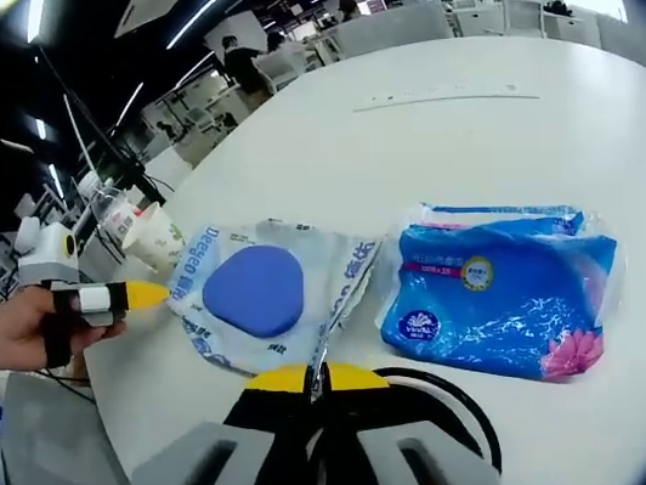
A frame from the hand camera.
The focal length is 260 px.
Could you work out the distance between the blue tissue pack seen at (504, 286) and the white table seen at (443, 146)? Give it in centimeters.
about 16.4 cm
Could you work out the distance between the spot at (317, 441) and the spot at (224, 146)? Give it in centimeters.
about 67.1 cm
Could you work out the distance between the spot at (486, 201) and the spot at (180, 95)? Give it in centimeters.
about 563.7 cm
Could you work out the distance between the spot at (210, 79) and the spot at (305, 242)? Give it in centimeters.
about 537.1 cm
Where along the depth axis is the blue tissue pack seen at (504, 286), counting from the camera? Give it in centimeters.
about 10.8 cm
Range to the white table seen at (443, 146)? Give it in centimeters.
about 22.1 cm
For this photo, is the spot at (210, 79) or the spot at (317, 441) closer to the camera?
the spot at (317, 441)
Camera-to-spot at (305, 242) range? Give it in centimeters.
about 19.5 cm
